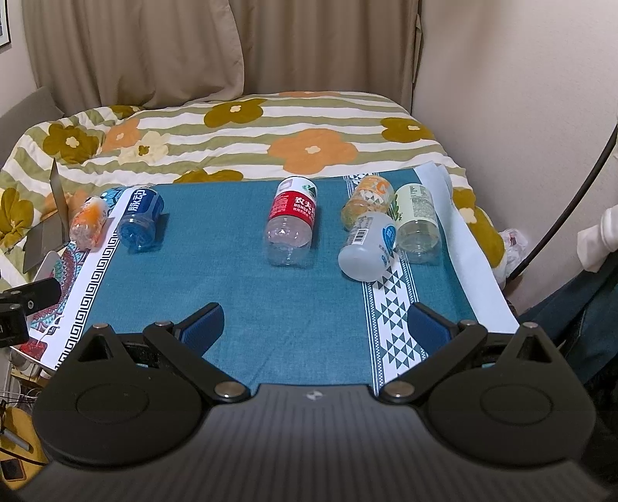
Operator: What's the camera's distance to point (457, 240) (mm)? Format: JSON
Robot: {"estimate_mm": 346}
Operator: What's the camera's distance to point (410, 448) (mm)? Format: JSON
Robot: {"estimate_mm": 38}
Operator: What's the camera's distance to point (509, 175) (mm)? Format: JSON
Robot: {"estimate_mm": 761}
Operator: What's the camera's distance to point (407, 32) (mm)? Format: JSON
Robot: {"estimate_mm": 1123}
Operator: What's the camera's distance to point (192, 156) (mm)? Format: JSON
Robot: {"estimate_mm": 923}
